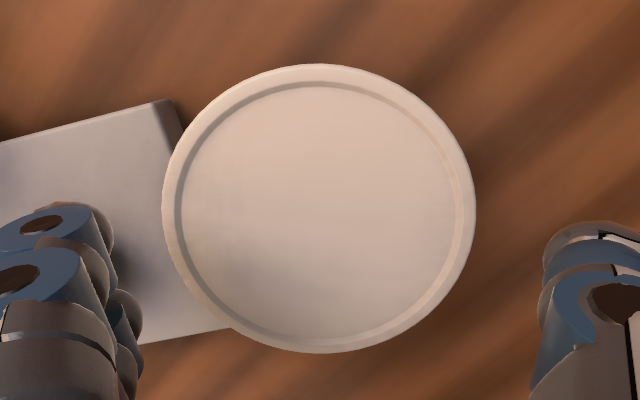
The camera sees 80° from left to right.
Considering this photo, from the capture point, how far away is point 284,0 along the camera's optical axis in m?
0.156

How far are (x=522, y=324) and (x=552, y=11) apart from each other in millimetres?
157

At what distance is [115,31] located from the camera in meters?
0.162

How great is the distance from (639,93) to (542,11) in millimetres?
58

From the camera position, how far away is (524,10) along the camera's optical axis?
6.11 inches

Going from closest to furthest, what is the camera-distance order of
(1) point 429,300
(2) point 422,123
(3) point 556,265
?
(3) point 556,265 → (2) point 422,123 → (1) point 429,300

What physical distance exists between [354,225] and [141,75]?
0.116m

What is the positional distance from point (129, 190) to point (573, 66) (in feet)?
0.654

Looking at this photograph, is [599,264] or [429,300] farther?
[429,300]

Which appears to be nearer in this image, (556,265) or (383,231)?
(556,265)

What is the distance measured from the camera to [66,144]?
16.0 cm

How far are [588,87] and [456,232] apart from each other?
0.095m

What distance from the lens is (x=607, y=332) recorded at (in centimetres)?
6.5

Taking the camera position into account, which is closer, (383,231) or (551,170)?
(383,231)

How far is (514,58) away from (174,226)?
6.10 inches

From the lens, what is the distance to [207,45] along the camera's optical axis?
0.535 feet

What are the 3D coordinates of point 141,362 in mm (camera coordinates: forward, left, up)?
(113, 53, -48)

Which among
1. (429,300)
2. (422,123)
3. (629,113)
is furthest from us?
(629,113)

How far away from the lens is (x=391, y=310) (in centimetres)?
15.1

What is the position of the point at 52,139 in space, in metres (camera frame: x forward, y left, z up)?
(0.159, 0.112, 0.025)

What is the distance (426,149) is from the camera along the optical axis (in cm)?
12.8

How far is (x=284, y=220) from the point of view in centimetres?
13.9

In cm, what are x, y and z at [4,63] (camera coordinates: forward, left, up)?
(16.8, 14.0, 6.1)
